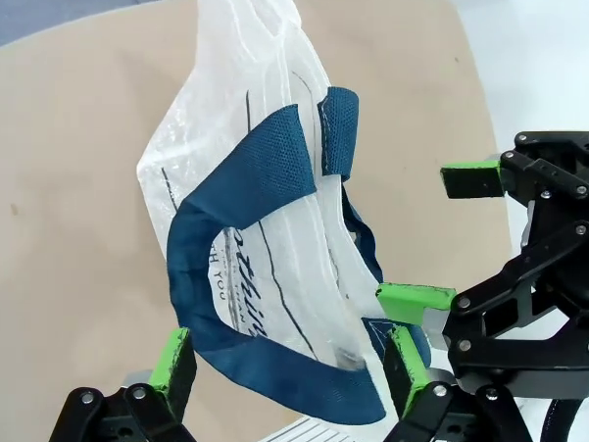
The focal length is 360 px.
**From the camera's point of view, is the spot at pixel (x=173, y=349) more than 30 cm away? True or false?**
False

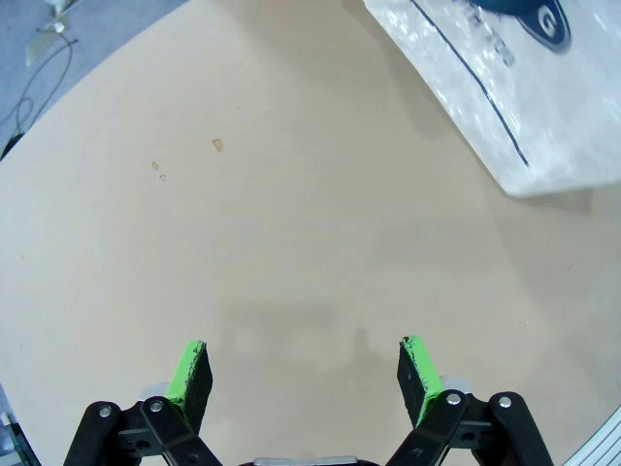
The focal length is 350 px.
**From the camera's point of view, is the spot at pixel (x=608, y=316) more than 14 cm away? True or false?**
True

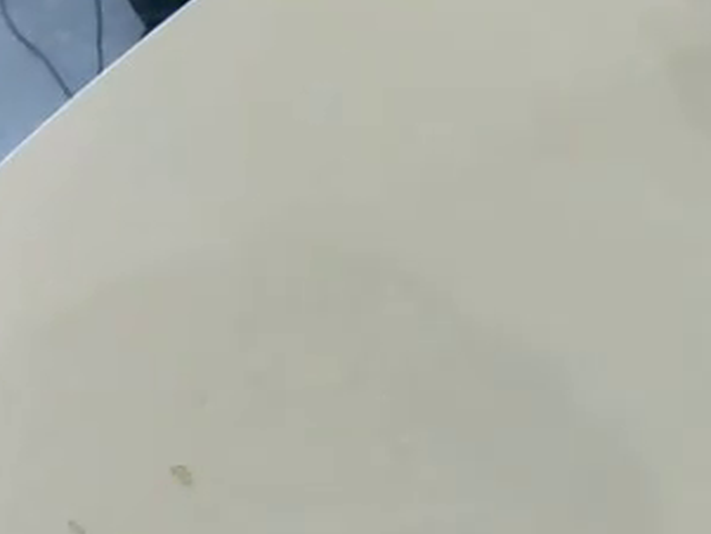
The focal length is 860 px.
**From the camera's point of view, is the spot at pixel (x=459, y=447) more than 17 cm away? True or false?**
True

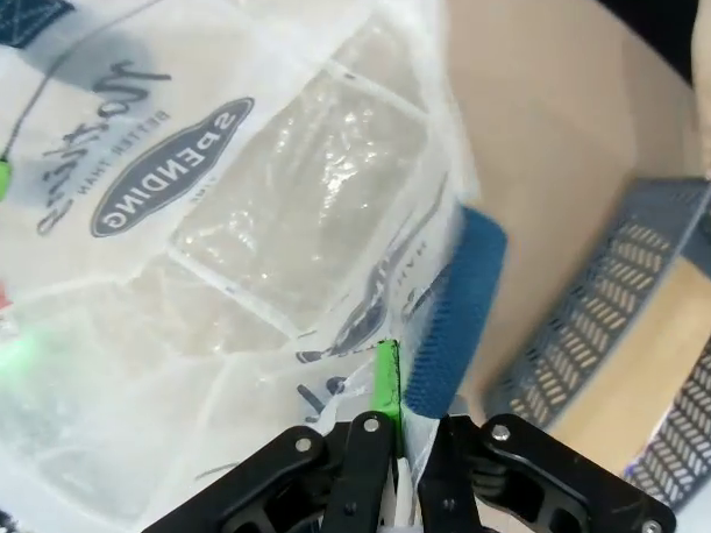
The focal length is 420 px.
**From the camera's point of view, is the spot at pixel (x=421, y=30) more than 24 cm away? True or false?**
True

